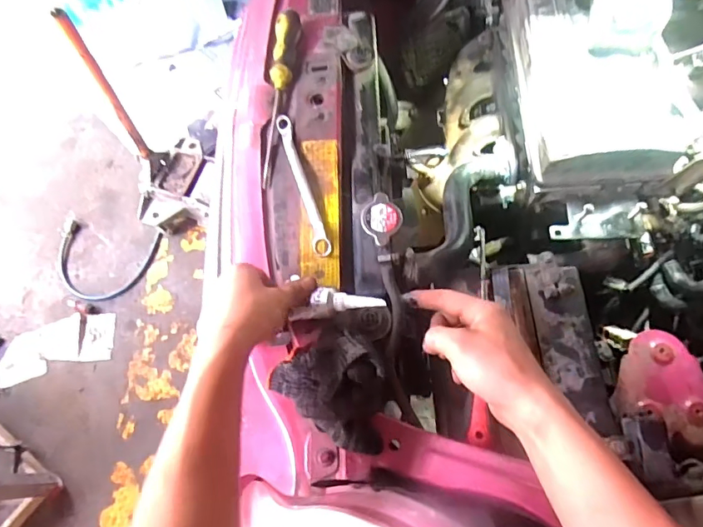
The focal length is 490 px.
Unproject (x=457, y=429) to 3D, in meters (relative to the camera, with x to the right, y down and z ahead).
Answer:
(0.109, 0.169, 0.492)

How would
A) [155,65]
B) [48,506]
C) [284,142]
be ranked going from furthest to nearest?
[155,65]
[48,506]
[284,142]

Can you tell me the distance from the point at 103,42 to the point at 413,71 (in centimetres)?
137.0

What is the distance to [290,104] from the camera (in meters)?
0.605

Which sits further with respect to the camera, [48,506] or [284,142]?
[48,506]

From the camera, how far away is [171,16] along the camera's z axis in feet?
5.889

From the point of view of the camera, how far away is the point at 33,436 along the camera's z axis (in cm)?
127.0

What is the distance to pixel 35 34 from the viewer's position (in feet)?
6.181

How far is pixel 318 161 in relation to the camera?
1.865ft

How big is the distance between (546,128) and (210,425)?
55.2 cm

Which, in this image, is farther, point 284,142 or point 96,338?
point 96,338

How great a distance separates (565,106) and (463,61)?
22.5 centimetres

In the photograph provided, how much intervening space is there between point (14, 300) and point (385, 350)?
1.364 meters

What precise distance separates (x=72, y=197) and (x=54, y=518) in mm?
907

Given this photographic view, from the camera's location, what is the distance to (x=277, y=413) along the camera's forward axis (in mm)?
481

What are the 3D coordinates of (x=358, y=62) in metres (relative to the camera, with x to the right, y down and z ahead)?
(0.009, -0.253, 0.614)

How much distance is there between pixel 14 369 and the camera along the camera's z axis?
52.66 inches

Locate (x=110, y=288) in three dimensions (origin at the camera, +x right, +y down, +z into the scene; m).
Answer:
(-0.714, 0.074, 1.434)

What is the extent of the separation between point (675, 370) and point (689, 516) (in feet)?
0.591

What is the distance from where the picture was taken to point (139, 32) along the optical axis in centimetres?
176.5

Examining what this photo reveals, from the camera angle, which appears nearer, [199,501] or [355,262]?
[199,501]

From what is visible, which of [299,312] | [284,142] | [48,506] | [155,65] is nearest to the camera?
[299,312]

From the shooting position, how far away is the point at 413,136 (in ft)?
3.278
